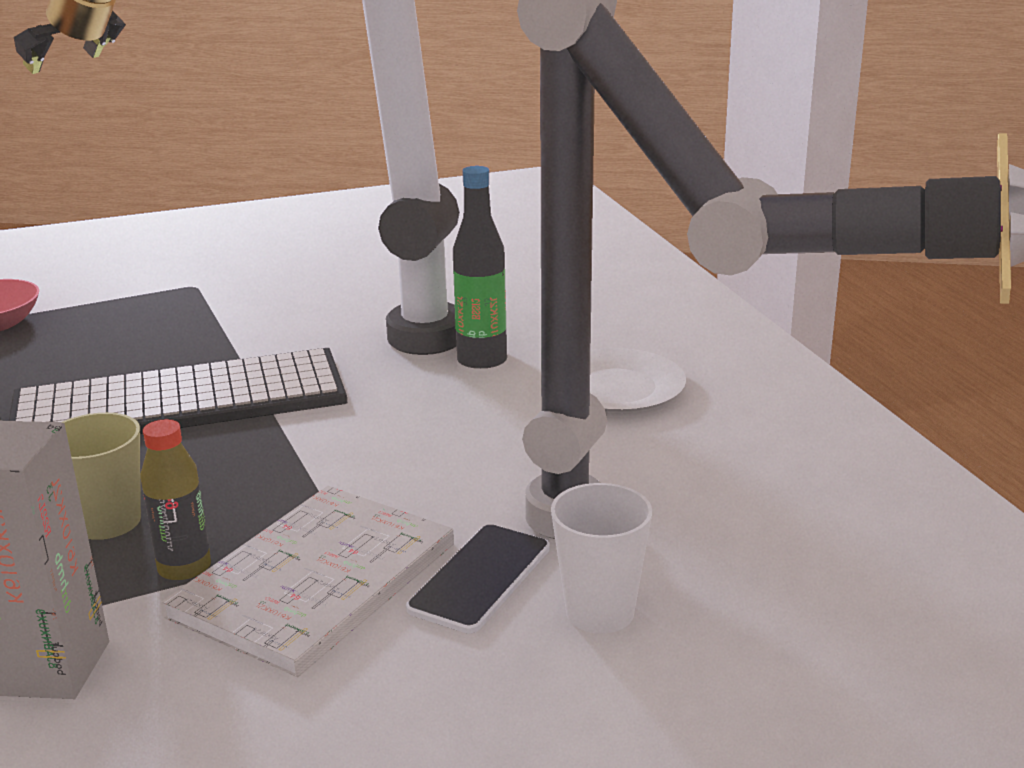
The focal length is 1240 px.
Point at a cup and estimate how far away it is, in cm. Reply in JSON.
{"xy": [106, 471], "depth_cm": 111.2}
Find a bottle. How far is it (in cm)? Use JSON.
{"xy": [479, 278], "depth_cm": 140.5}
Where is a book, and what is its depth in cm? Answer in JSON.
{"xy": [309, 579], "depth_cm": 105.8}
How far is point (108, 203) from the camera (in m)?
4.55
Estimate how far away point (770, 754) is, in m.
0.89
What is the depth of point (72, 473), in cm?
93.9
